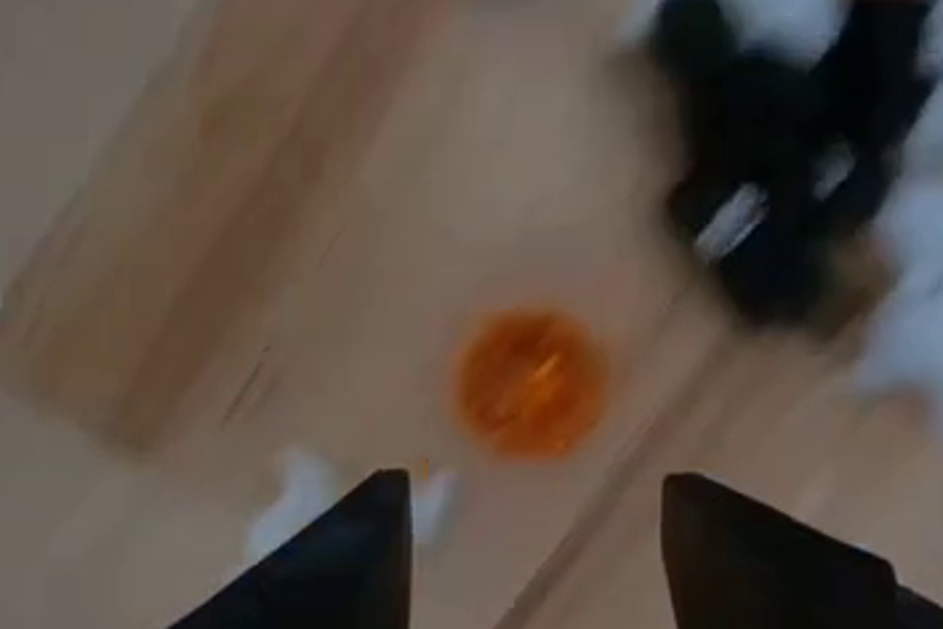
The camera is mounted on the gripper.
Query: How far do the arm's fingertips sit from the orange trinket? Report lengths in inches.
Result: 1.2 inches
